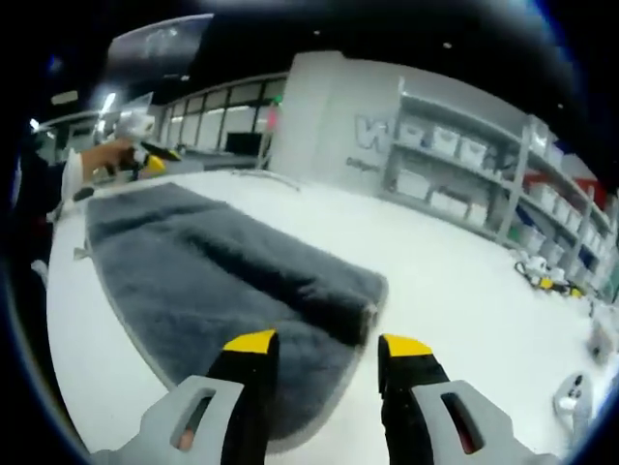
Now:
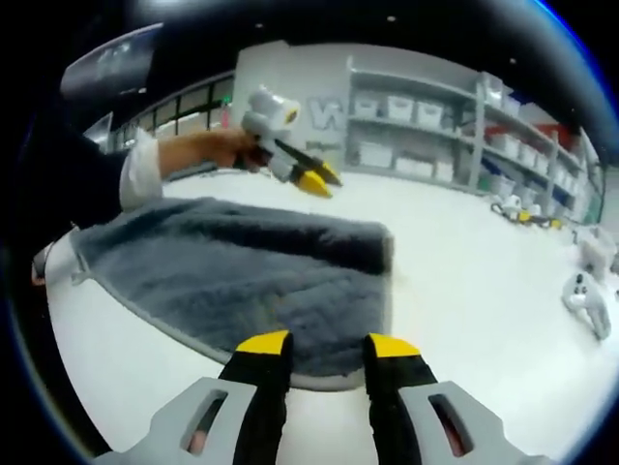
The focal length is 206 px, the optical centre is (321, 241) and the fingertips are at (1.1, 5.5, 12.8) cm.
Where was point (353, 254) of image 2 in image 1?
[330, 314]
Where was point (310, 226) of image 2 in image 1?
[294, 272]
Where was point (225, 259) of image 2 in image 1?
[205, 282]
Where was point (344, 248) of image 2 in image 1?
[321, 307]
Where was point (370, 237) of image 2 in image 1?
[348, 303]
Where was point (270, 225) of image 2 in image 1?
[255, 258]
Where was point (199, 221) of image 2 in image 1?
[197, 233]
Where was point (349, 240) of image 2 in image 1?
[327, 301]
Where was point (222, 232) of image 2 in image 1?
[212, 252]
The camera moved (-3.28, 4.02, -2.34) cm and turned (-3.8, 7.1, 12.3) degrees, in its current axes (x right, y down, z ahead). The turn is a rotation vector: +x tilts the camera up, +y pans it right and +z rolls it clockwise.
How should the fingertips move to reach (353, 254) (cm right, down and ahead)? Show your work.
In image 1: (330, 314)
Lens distortion: too large to triangulate
Depth ≈ 19.8 cm
Right of the camera = (x - centre x) · depth / focal length = (353 - 321) · 19.8 / 206 = 3.1 cm
Down from the camera = (y - centre y) · depth / focal length = (254 - 241) · 19.8 / 206 = 1.2 cm
Offset = (right, down, depth) - fingertips = (3.1, 1.2, 19.8) - (1.1, 5.5, 12.8) = (2.0, -4.3, 7.0) cm
Between the fingers? no
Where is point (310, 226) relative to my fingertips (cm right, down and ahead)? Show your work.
In image 1: (294, 272)
Lens distortion: small
Corrected for the turn = (294, 272) rotated by (3.8, -7.1, -12.3) degrees = (274, 267)
Parallax in y = 267 - 226 = 41 px
Pixels from centre = 267 - 241 = 26 px
Depth = (focal length · move down - pixels from centre · move ahead) / parallax = (206 · 4.02 - 26 · (-2.34)) / 41 = (828.12 - (-60.84)) / 41 = 888.96 / 41 = 21.7 cm
Right of the camera = (x - centre x) · depth / focal length = (310 - 321) · 21.7 / 206 = -1.2 cm
Down from the camera = (y - centre y) · depth / focal length = (226 - 241) · 21.7 / 206 = -1.6 cm
Offset = (right, down, depth) - fingertips = (-1.2, -1.6, 21.7) - (1.1, 5.5, 12.8) = (-2.3, -7.1, 8.9) cm
Between the fingers? no
